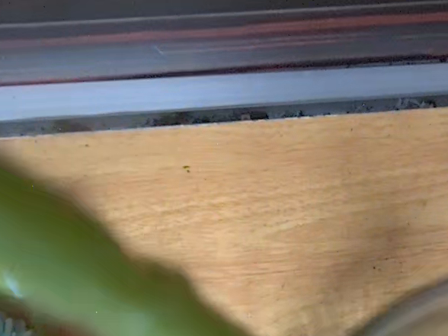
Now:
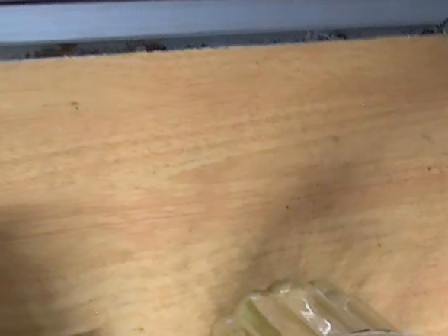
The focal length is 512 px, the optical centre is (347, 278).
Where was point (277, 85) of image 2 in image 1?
[369, 150]
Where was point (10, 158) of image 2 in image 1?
[127, 215]
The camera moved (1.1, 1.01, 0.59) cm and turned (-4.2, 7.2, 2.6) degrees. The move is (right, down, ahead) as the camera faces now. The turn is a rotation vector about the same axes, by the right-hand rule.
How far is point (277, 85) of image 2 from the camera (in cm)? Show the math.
Same point in image 1: (369, 150)
Lens distortion: small, but non-square pixels can throw off triangulation
Depth ≈ 29.3 cm
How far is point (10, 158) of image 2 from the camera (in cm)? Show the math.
Same point in image 1: (127, 215)
Lens distortion: small, but non-square pixels can throw off triangulation
Depth ≈ 25.2 cm
